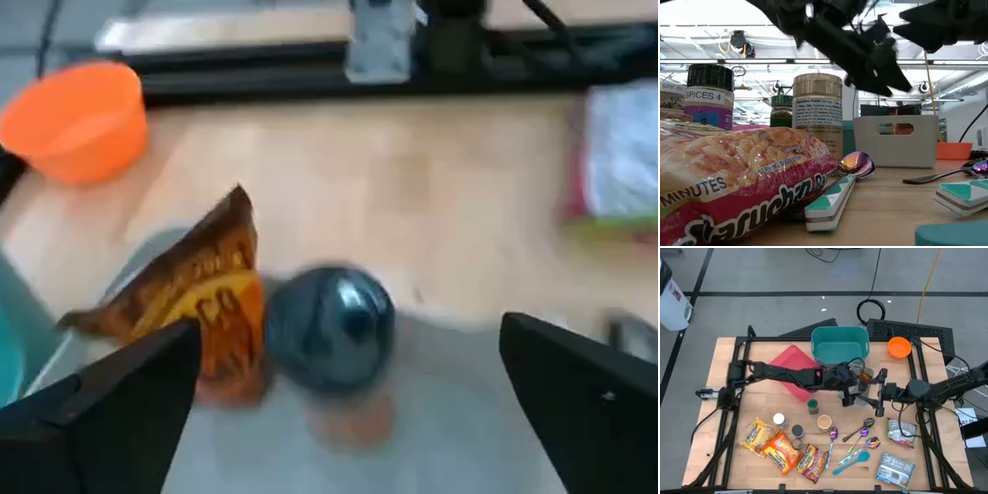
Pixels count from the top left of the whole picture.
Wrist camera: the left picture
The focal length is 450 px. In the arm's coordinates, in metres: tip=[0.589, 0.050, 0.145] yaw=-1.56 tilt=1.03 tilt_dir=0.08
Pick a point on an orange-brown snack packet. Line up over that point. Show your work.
Orange-brown snack packet: at (193, 305)
Where the gripper would land: (360, 464)
Gap right in the picture: about -0.057 m
Gap up in the picture: about 0.034 m
Picture right, in the arm's axes = (cos(yaw), sin(yaw)) = (cos(-1.56), sin(-1.56)) = (0.011, -1.000)
Picture up, in the arm's axes = (-sin(yaw), cos(yaw)) = (1.000, 0.011)
Move = gap right * picture right + gap up * picture up = -0.057 * (0.011, -1.000) + 0.034 * (1.000, 0.011) = (0.033, 0.057) m
New position = tip + move = (0.589, 0.050) + (0.033, 0.057) = (0.622, 0.107) m
Distance to move = sqrt(0.033^2 + 0.057^2) = 0.066 m
Lined up to begin with (within 0.02 m)? 0.066 >= 0.02, so no
